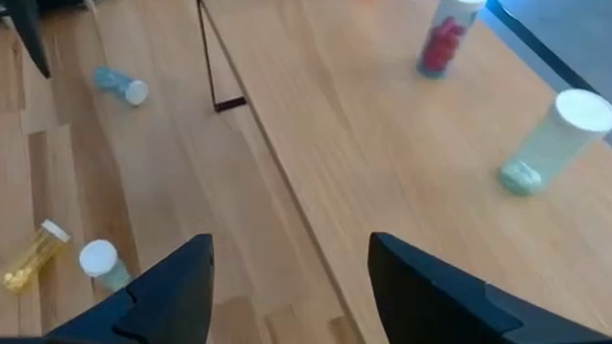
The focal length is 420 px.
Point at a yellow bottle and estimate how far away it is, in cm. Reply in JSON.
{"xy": [50, 240], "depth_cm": 37.0}
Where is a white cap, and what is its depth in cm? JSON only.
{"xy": [99, 254], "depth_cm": 31.2}
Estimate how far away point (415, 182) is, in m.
0.243
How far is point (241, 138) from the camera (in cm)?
44.4
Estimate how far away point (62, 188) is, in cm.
41.3
